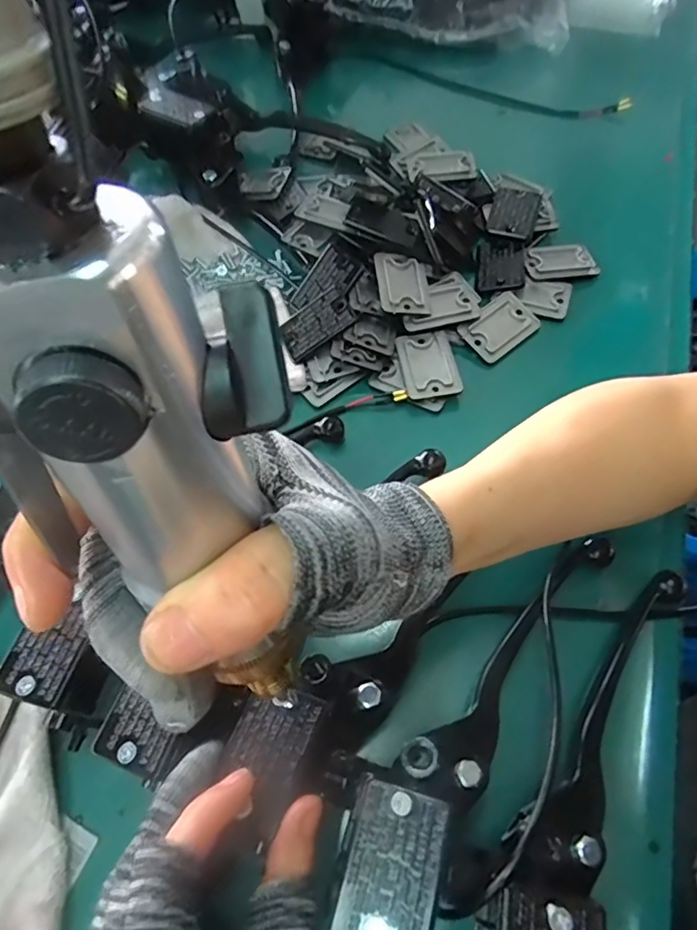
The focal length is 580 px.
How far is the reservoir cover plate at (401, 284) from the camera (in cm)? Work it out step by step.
Edge pixels: (401, 255), (401, 314)
Physical size ≈ 4.1 cm
Size in the image = 314 - 255 = 59 px
Distance = focal length · physical size / size in the image = 580 · 4.1 / 59 = 40.3 cm
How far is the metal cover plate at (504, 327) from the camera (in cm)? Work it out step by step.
Edge pixels: (472, 349), (525, 306)
Physical size ≈ 4.8 cm
Size in the image = √((525 - 472)² + (349 - 306)²) = 68 px
Distance = focal length · physical size / size in the image = 580 · 4.8 / 68 = 40.9 cm
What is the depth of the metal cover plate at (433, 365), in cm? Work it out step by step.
Edge pixels: (424, 333), (436, 397)
Physical size ≈ 4.4 cm
Size in the image = √((436 - 424)² + (397 - 333)²) = 65 px
Distance = focal length · physical size / size in the image = 580 · 4.4 / 65 = 39.3 cm
